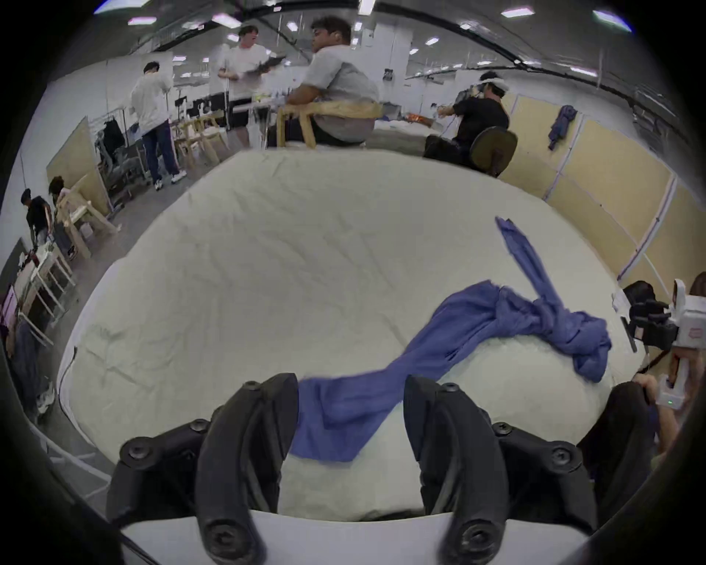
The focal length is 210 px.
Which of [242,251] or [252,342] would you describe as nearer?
[252,342]

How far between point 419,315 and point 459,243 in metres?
0.23

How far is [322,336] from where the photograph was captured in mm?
254

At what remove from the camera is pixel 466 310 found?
0.29 meters

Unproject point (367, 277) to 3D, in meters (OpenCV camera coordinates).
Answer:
(0.021, -0.010, 0.324)

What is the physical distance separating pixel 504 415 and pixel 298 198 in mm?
573

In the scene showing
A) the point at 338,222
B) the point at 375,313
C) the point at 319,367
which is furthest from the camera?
the point at 338,222

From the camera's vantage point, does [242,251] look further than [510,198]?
No

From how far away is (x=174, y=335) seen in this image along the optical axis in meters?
0.22

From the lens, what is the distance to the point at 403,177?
2.083ft

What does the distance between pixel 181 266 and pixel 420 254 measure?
44.4cm

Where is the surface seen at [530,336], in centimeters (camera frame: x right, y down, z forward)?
(30.8, 9.2, 27.2)

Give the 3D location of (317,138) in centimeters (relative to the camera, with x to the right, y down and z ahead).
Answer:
(-18.4, -75.3, 90.5)

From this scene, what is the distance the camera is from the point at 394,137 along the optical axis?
5.120 ft

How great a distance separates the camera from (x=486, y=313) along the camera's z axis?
0.29 m

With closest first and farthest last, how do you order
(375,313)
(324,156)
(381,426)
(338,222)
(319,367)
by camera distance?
(381,426)
(319,367)
(375,313)
(338,222)
(324,156)

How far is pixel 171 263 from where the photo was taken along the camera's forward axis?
29.7 centimetres

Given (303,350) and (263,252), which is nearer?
(303,350)

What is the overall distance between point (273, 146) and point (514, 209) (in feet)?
4.24

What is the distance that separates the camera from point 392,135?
5.071ft

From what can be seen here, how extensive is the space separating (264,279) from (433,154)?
1.90 meters

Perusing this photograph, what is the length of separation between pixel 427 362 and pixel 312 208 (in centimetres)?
38.0

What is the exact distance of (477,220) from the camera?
507mm
